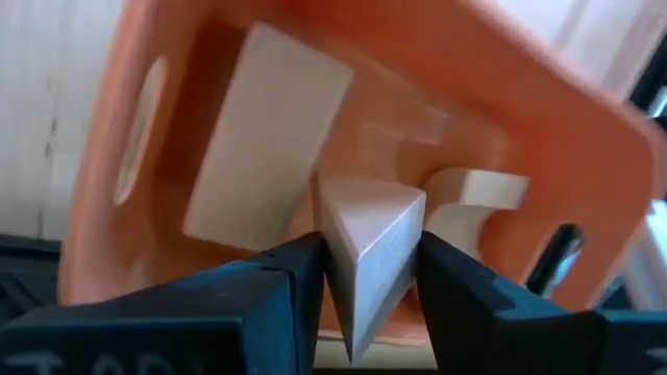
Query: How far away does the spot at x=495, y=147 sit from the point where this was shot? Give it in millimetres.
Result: The depth is 154 millimetres.
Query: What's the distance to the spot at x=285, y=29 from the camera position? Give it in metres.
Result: It's roughly 0.112 metres from the lens.
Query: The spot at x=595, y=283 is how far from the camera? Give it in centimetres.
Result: The depth is 11.8 centimetres.
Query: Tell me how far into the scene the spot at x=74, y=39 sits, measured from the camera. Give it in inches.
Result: The spot at x=74, y=39 sits about 3.9 inches away.
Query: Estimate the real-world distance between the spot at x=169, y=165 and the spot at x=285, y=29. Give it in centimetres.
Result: About 6.1 centimetres.
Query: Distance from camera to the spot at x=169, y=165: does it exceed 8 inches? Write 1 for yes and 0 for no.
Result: 0
